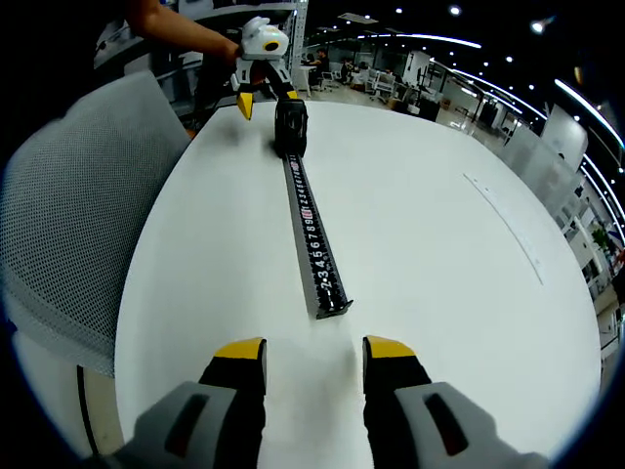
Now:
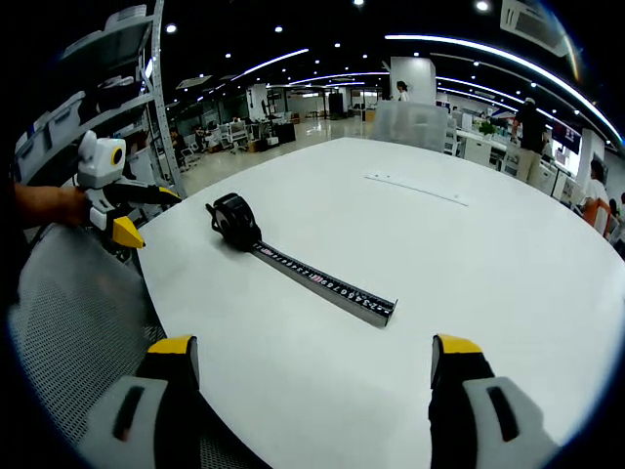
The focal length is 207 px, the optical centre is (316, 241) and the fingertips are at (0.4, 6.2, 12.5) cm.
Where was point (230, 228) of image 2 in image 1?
[279, 129]
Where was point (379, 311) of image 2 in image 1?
[324, 296]
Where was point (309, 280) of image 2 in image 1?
[298, 210]
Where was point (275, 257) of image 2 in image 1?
[296, 174]
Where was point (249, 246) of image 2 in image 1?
[283, 153]
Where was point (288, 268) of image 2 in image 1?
[295, 188]
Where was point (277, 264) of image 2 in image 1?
[291, 179]
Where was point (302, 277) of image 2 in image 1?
[295, 204]
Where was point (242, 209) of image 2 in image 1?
[295, 115]
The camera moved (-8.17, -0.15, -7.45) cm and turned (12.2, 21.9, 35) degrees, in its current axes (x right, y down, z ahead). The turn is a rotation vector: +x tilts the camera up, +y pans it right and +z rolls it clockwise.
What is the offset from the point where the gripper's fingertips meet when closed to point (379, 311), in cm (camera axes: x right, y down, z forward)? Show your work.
In image 1: (324, 296)
Lens distortion: small
Corrected for the turn = (324, 296) rotated by (-12.2, -21.9, -35) degrees = (293, 355)
Shift in x = 293 - 379 = -86 px
Pixels from centre = 293 - 316 = -23 px
Depth = (focal length × move right - pixels from centre × move ahead) / shift = (207 × (-8.17) - (-23) × (-7.45)) / (-86) = (-1691.19 - 171.35) / (-86) = -1862.54 / (-86) = 21.7 cm
Right of the camera ≈ 7.2 cm
Down from the camera ≈ 7.9 cm
Offset = (right, down, depth) - fingertips = (7.2, 7.9, 21.7) - (0.4, 6.2, 12.5) = (6.8, 1.7, 9.2) cm
Between the fingers? no
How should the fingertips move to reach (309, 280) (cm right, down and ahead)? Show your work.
In image 1: (298, 210)
Lens distortion: small
Corrected for the turn = (298, 210) rotated by (-12.2, -21.9, -35) degrees = (213, 295)
Shift in x = 213 - 309 = -96 px
Pixels from centre = 213 - 316 = -103 px
Depth = (focal length × move right - pixels from centre × move ahead) / shift = (207 × (-8.17) - (-103) × (-7.45)) / (-96) = (-1691.19 - 767.35) / (-96) = -2458.54 / (-96) = 25.6 cm
Right of the camera = (x - centre x) × depth / focal length = (309 - 316) × 25.6 / 207 = -0.9 cm
Down from the camera = (y - centre y) × depth / focal length = (280 - 241) × 25.6 / 207 = 4.8 cm
Offset = (right, down, depth) - fingertips = (-0.9, 4.8, 25.6) - (0.4, 6.2, 12.5) = (-1.3, -1.4, 13.1) cm
Between the fingers? no
